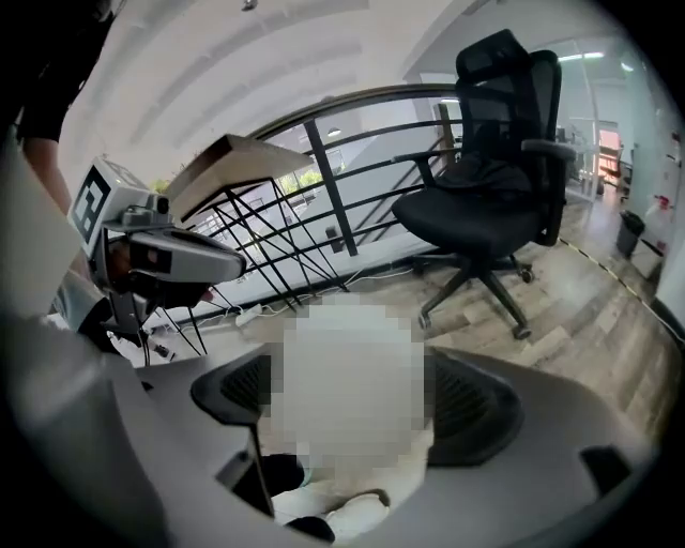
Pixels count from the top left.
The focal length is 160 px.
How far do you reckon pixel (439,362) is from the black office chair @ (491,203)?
590 mm

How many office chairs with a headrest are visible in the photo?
There is one office chair with a headrest.

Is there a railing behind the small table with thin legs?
Yes, there is.

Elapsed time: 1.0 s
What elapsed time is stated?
The stated elapsed time is 1.0 s.

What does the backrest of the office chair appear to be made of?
Black mesh fabric.

